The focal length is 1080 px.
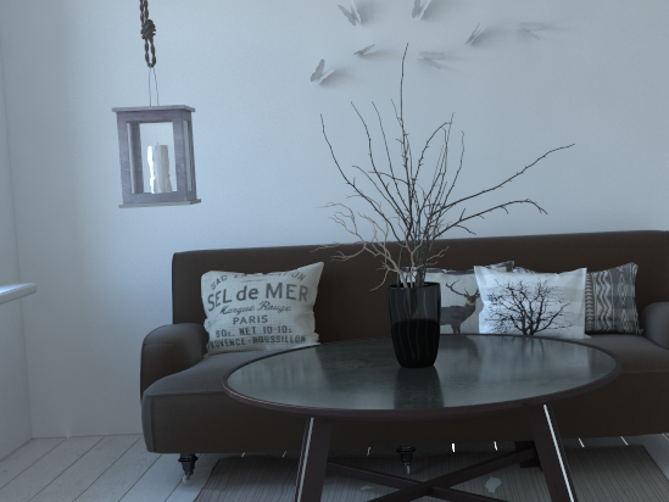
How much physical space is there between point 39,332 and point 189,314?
80cm

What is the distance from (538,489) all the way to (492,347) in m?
0.52

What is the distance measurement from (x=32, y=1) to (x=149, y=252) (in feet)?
3.97

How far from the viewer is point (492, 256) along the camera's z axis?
14.9 feet

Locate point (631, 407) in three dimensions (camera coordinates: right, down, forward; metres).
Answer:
(1.07, 0.56, 3.81)

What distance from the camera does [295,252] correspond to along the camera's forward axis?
4.65 m

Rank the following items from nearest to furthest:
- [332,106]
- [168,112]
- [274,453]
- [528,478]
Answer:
[168,112], [528,478], [274,453], [332,106]

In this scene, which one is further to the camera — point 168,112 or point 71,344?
point 71,344

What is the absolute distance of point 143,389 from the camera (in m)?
4.14

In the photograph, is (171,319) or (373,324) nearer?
(373,324)

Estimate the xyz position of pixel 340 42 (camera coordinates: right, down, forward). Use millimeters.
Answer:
(29, -919, 4775)

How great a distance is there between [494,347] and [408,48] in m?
1.57

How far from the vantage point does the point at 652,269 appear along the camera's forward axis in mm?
4471

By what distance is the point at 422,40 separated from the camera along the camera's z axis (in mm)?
4743

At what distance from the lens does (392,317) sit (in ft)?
11.5

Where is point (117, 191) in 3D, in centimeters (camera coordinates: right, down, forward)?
(-96, -26, 492)

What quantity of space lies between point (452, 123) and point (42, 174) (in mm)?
1844

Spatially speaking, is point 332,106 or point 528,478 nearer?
point 528,478

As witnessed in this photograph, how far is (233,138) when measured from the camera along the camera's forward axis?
4849 millimetres

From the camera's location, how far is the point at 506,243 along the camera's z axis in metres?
4.56

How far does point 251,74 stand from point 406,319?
1.77 meters

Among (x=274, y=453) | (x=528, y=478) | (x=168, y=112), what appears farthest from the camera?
(x=274, y=453)

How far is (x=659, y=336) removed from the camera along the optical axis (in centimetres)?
408
